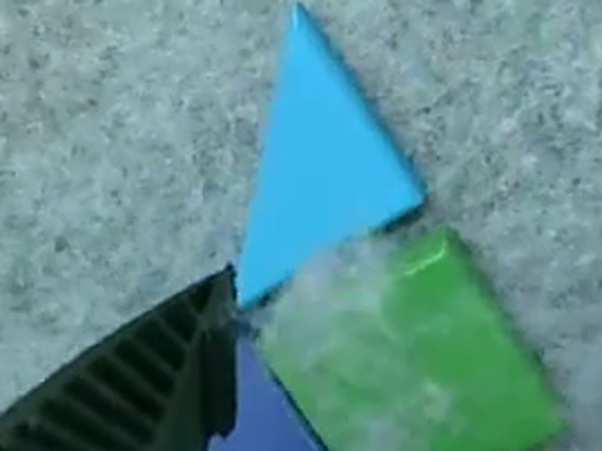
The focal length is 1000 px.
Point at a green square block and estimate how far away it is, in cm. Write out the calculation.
Position in the image: (400, 360)
Edge pixels: (315, 431), (502, 313)
Size in pixels = sqrt((502 - 315)^2 + (431 - 313)^2) = 221 px
Actual size: about 3.5 cm
Distance from the camera = focal length * actual size / size in pixels = 1000 * 3.5 / 221 = 15.8 cm
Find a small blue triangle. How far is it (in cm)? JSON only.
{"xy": [335, 181], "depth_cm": 14.6}
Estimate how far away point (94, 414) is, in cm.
10.1
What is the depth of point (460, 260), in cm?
14.7
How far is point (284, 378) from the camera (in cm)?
15.5
